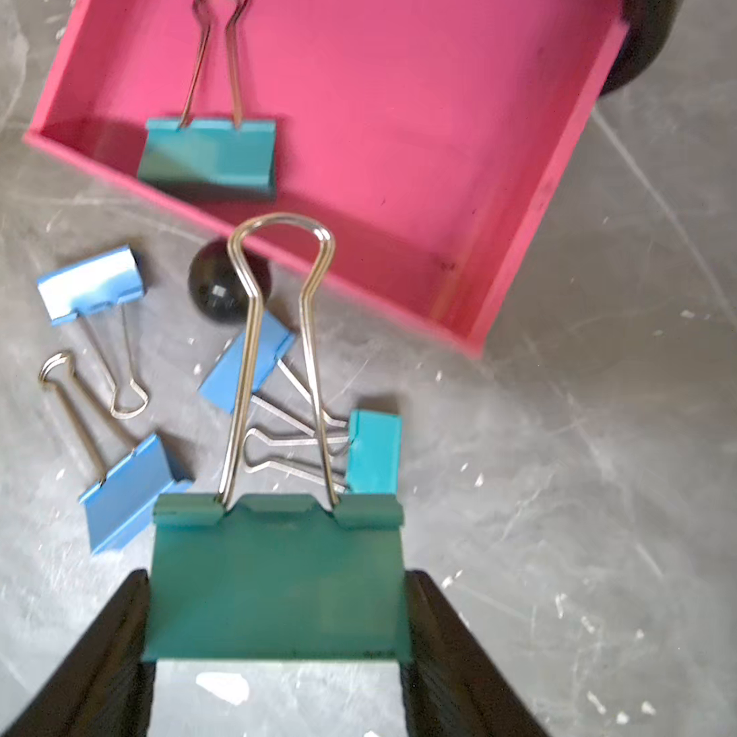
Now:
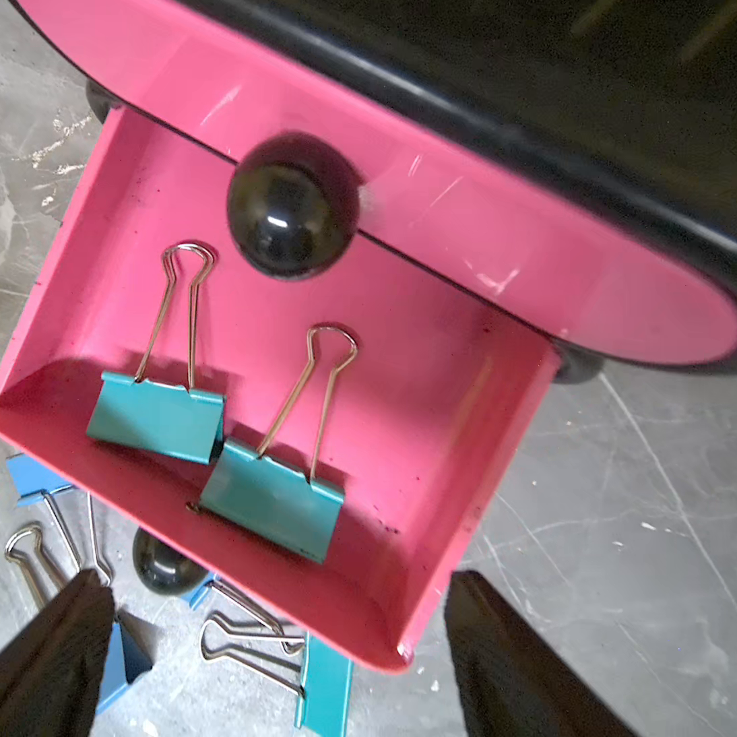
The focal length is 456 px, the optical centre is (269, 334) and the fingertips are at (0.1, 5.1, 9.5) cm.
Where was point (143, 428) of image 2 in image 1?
[195, 165]
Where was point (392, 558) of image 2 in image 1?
[455, 285]
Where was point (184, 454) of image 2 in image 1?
[243, 178]
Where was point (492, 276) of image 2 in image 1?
out of view
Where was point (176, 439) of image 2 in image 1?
[231, 168]
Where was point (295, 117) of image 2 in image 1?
out of view
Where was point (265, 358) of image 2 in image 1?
[314, 93]
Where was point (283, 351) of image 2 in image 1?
[332, 82]
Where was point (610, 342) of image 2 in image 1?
out of view
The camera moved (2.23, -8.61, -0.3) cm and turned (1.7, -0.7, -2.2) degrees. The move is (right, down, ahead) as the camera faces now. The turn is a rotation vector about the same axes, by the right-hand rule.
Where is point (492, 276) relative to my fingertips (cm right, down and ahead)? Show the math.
Match in image 1: out of view, so can't triangulate
Depth by eye ≈ 10.9 cm
Right of the camera = (x − centre x) × depth / focal length = (492 − 269) × 10.9 / 456 = 5.3 cm
Down from the camera = (y − centre y) × depth / focal length = (276 − 334) × 10.9 / 456 = -1.4 cm
Offset = (right, down, depth) − fingertips = (5.3, -1.4, 10.9) − (0.1, 5.1, 9.5) = (5.2, -6.5, 1.4) cm
Between the fingers? no
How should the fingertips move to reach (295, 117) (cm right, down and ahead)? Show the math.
Match in image 1: out of view, so can't triangulate
Depth by eye ≈ 9.3 cm
Right of the camera ≈ 0.5 cm
Down from the camera ≈ -4.2 cm
Offset = (right, down, depth) − fingertips = (0.5, -4.2, 9.3) − (0.1, 5.1, 9.5) = (0.4, -9.3, -0.2) cm
Between the fingers? no
